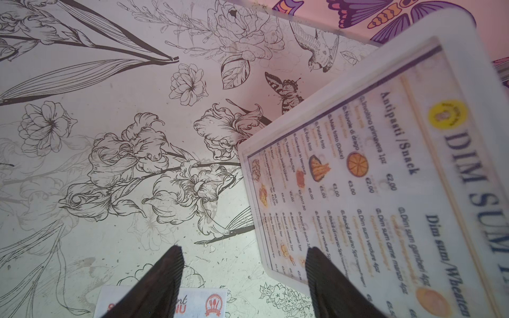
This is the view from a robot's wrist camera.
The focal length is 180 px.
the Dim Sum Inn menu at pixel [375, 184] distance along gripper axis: 3.4 centimeters
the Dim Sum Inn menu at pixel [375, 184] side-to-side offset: right: 8.5 centimeters
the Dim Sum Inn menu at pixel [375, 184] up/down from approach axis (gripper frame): up: 2.0 centimeters
